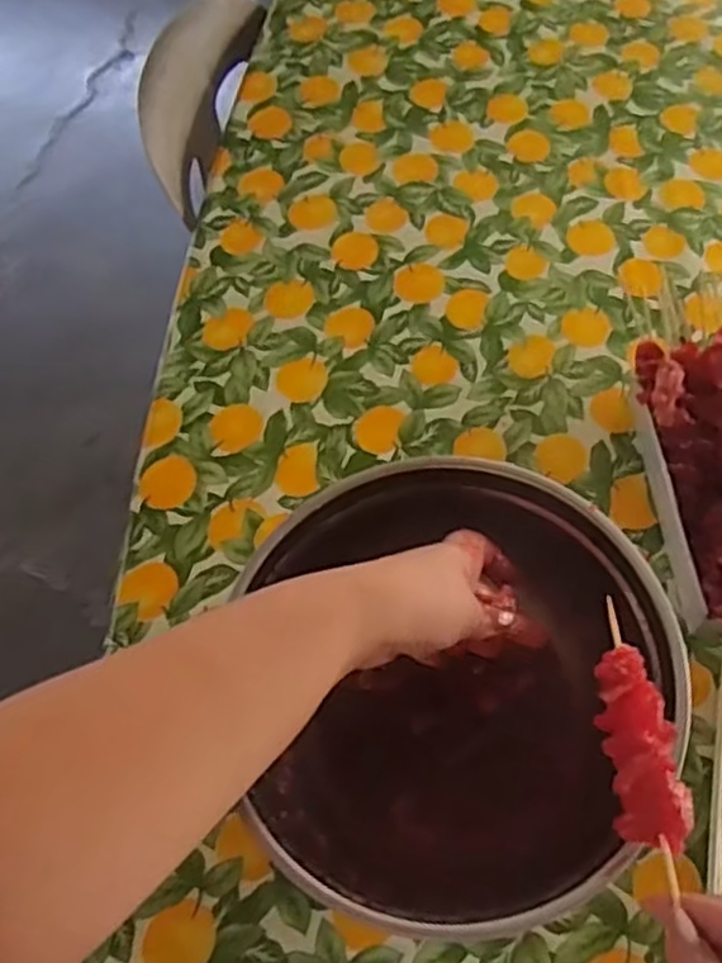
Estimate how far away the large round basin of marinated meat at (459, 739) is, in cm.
54.3
